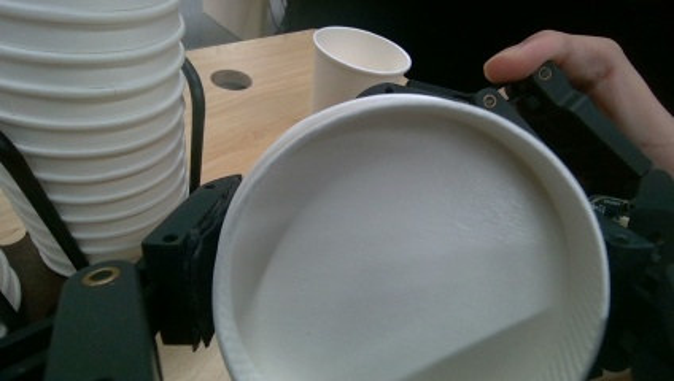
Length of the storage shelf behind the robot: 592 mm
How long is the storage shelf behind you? 592 mm
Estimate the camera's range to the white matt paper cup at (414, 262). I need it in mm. Approx. 81 mm
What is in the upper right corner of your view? It's part of a person's hand.
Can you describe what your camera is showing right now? I'm looking down at a white cup held open-end toward the camera between black gripper fingers. Behind it are a light wooden surface with another white cup on it and a tall stack of nested white cups on the left. A person's hand reaches in at the upper right, near the gripper.
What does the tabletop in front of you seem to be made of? It seems to be made of light-coloured wood.
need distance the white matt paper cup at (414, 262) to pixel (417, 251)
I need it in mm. Approx. 3 mm
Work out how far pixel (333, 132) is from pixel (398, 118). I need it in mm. Approx. 14 mm
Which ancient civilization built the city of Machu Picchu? The Inca
